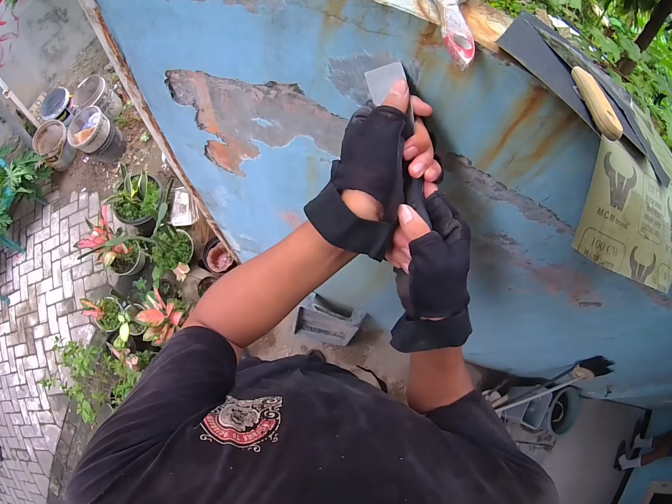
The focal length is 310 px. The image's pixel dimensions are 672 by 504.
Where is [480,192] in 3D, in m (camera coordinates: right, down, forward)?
(0.189, -0.073, 0.365)

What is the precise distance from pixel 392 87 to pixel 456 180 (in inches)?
6.45

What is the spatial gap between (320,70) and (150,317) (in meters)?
1.40

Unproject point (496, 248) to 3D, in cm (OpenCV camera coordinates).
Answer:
(26.7, -0.2, 46.7)

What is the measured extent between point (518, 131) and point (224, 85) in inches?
14.13

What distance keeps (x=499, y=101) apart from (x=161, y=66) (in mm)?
425

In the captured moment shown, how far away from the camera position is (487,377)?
5.289 feet

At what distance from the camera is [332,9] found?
0.667 ft

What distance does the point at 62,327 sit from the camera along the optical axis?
1.40m

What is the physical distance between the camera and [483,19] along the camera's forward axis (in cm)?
20.5

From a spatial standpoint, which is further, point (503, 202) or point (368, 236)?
point (503, 202)

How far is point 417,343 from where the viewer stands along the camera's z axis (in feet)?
0.99

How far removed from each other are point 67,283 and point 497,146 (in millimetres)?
2388

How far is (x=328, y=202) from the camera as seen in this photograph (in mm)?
267

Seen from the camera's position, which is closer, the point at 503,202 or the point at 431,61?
the point at 431,61

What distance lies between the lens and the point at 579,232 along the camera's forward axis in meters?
0.25

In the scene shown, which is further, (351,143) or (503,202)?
(503,202)

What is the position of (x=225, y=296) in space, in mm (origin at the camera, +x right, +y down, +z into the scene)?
(-124, 52, 334)

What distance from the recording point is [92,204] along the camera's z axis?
1.72 meters

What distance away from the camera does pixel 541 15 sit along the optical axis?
390 mm

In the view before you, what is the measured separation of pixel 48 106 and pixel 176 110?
102.76 inches
